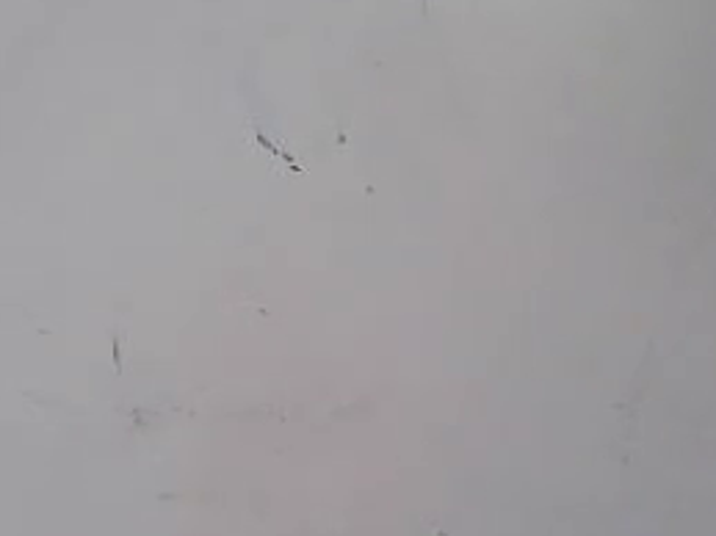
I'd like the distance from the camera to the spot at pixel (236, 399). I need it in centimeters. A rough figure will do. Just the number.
29
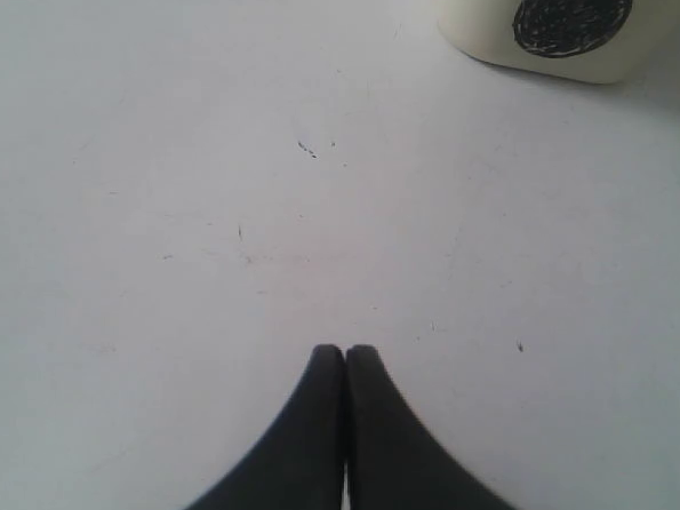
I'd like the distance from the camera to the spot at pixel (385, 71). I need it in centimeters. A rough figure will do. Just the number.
40
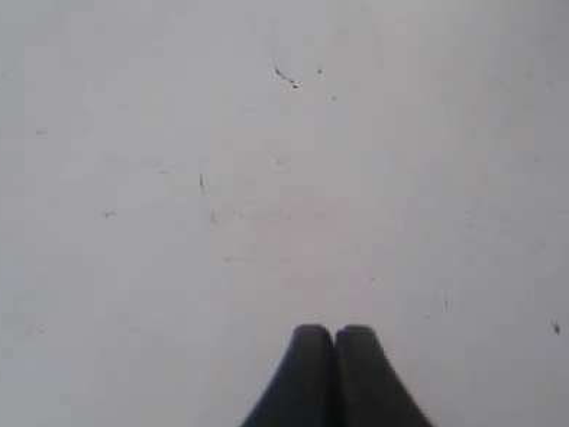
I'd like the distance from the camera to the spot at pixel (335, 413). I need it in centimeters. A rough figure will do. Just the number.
9
